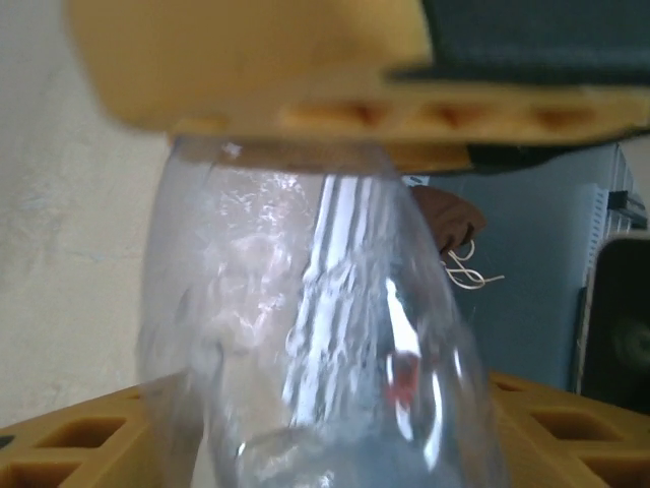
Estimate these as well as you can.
Depth reading at the spot at column 61, row 259? A rough figure will do.
Answer:
Approx. 0.29 m
Which of the spot at column 23, row 229 and the spot at column 530, row 171 is the camera farther from?
Answer:
The spot at column 530, row 171
Figure out whether the spot at column 516, row 409 or the spot at column 506, row 312 is nearer the camera.
Answer:
The spot at column 516, row 409
Along the viewing direction, how far away is the spot at column 36, row 257? A rough figure will do.
Answer:
Approx. 0.29 m
